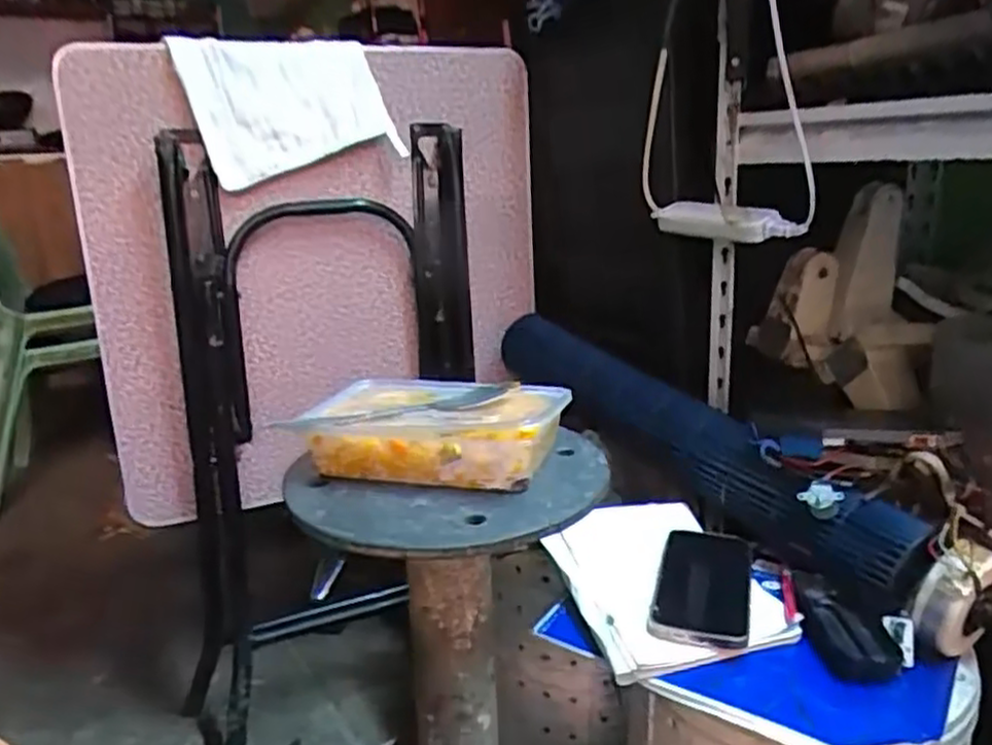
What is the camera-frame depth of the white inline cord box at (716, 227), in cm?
80.6
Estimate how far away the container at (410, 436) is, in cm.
52.5
